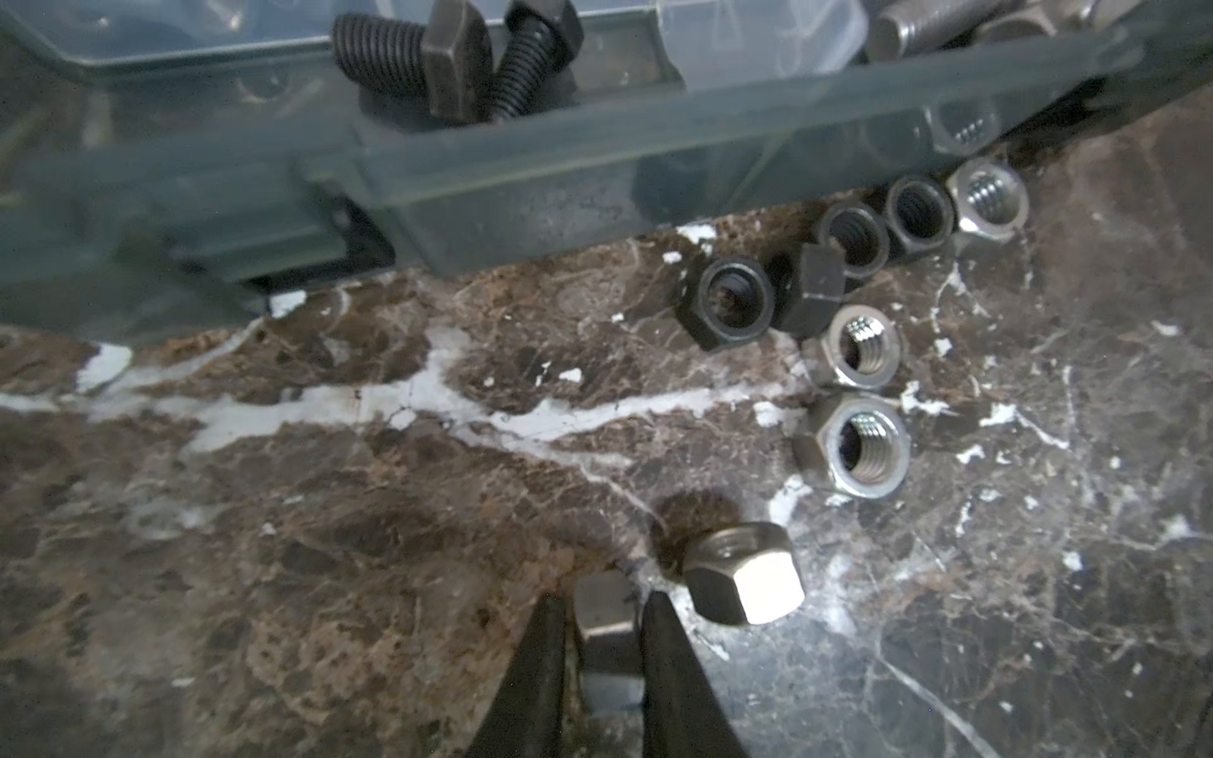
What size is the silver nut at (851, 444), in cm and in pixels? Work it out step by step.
True span ≈ 2.3 cm
Edges: (844, 494), (859, 396)
Apparent span = sqrt((859 - 844)^2 + (494 - 396)^2) = 99 px
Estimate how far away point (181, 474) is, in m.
0.095
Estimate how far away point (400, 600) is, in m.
0.098
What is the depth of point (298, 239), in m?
0.066
